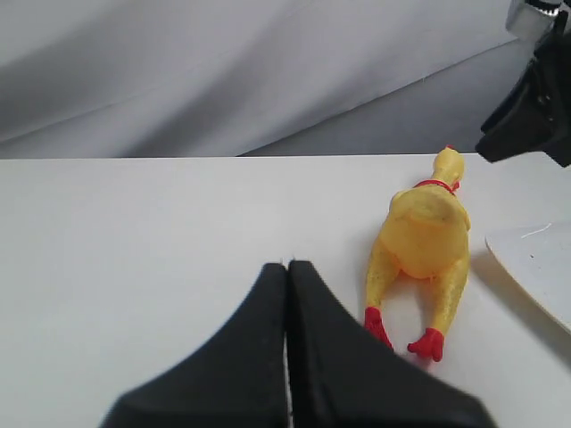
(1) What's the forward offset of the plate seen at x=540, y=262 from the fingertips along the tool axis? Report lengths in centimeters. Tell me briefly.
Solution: Roughly 28.2 cm ahead of the tips.
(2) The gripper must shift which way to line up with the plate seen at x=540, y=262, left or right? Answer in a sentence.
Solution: For the plate seen at x=540, y=262, it's right.
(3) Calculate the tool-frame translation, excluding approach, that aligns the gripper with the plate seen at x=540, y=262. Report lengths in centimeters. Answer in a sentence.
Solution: Shift 24.9 cm right and 14.3 cm down.
